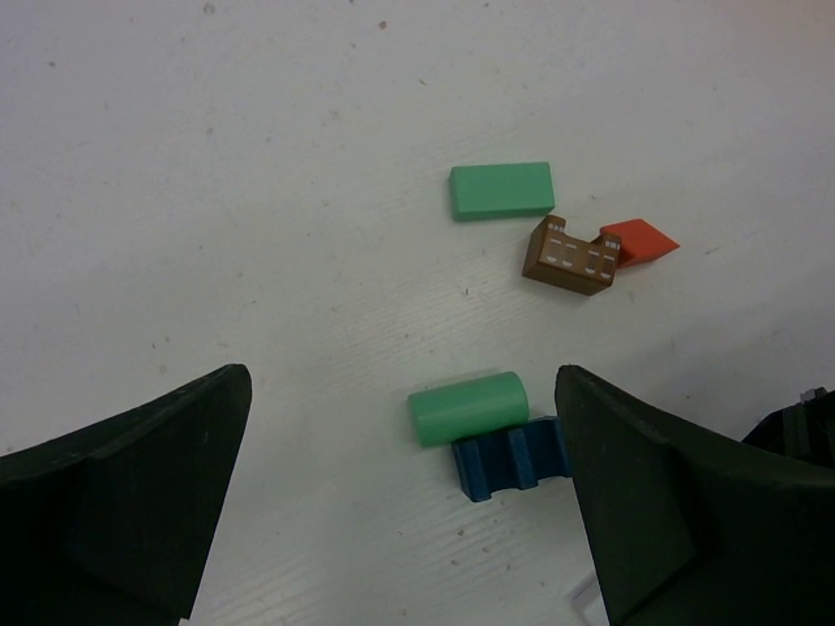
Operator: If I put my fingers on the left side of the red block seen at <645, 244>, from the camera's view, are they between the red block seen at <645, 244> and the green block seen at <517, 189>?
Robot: yes
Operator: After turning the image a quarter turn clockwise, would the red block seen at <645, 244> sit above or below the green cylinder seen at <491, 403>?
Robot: below
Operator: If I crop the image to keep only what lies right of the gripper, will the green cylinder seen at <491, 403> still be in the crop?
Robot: yes
